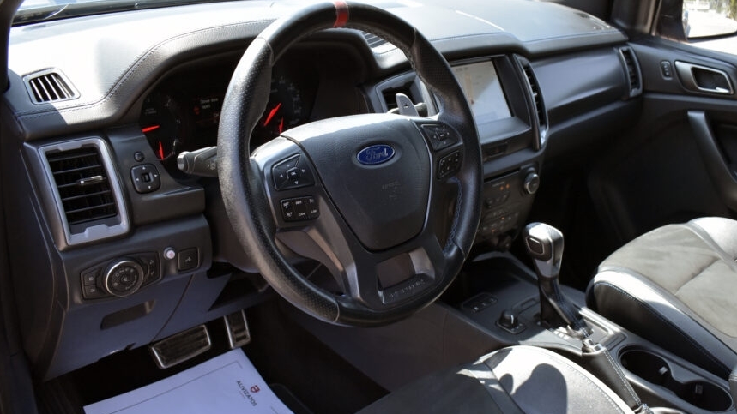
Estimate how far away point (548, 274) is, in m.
1.080
